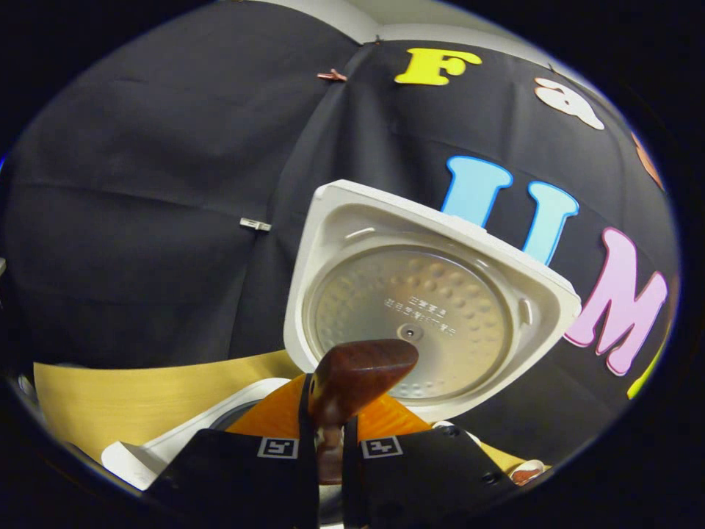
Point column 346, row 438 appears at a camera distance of 66 mm.
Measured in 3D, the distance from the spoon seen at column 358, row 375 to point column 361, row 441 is 33 mm.
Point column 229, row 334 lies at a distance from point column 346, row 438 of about 1023 mm.
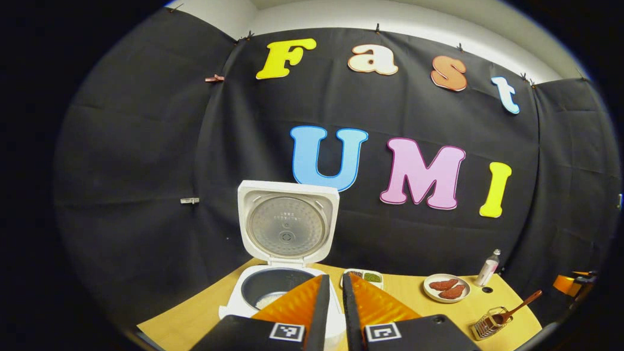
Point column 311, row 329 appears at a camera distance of 59 mm.
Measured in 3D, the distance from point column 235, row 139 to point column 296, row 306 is 921 mm.
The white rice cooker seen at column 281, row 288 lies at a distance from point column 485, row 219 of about 899 mm.
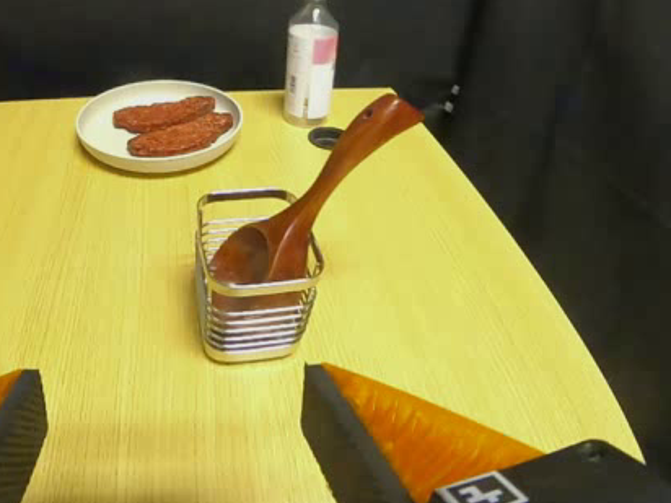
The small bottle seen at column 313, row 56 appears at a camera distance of 582 mm.
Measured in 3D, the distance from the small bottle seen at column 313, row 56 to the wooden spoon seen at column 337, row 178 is 336 mm.
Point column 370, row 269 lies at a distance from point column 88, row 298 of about 237 mm.
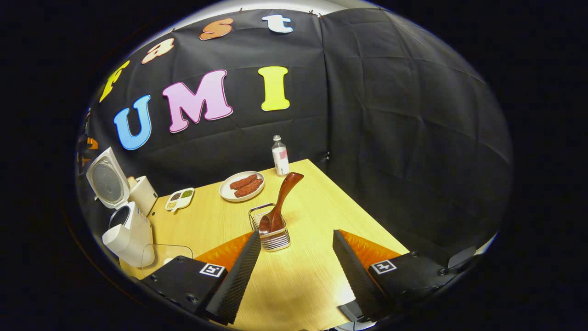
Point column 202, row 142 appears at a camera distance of 643 mm.
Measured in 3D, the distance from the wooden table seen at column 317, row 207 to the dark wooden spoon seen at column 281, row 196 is 194 mm.
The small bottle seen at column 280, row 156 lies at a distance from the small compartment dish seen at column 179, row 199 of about 533 mm.
